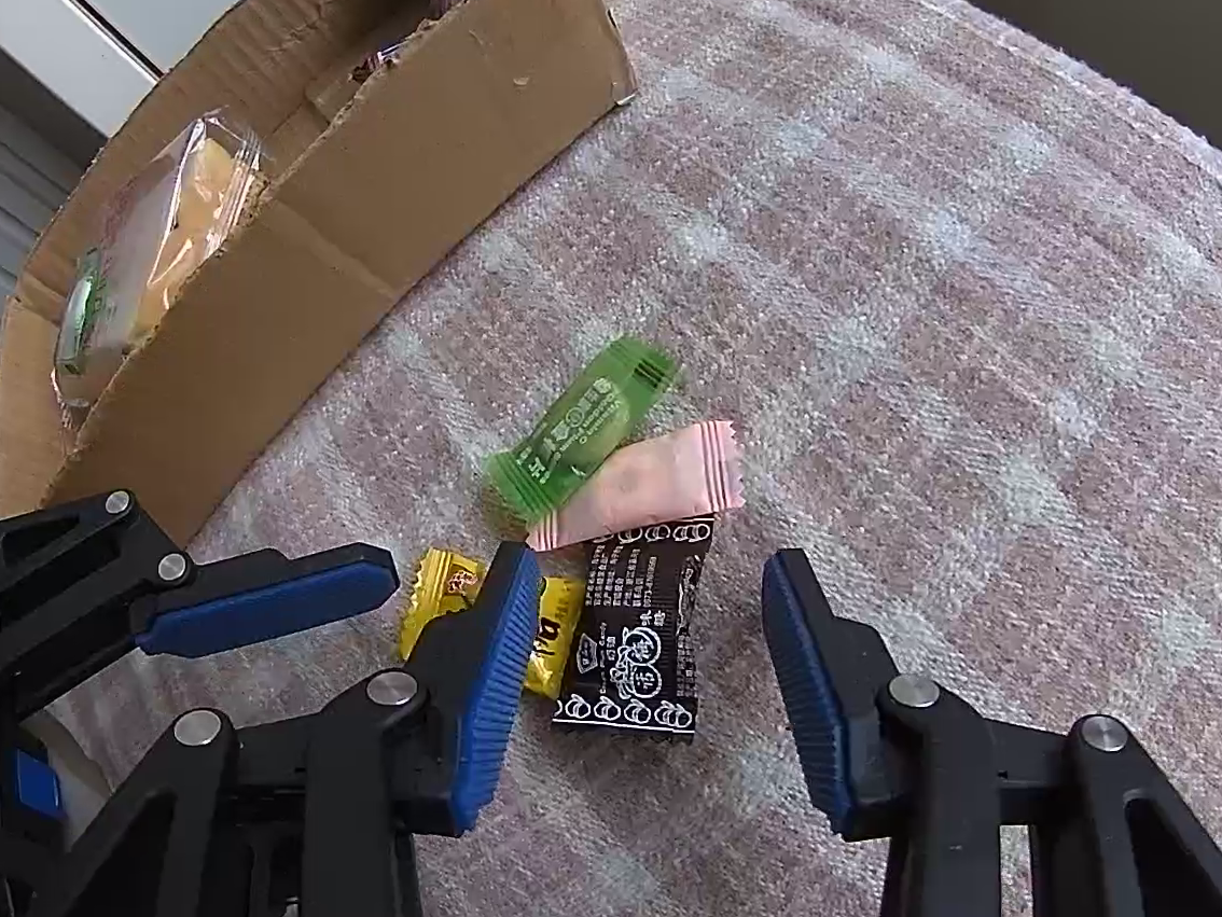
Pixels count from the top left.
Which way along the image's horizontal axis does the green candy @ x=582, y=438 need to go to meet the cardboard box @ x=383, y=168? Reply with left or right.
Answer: Left
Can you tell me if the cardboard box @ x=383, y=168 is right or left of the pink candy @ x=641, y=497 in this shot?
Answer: Left
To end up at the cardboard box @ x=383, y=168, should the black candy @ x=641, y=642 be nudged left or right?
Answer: Left
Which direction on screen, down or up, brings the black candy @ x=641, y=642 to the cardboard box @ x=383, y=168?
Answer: Up
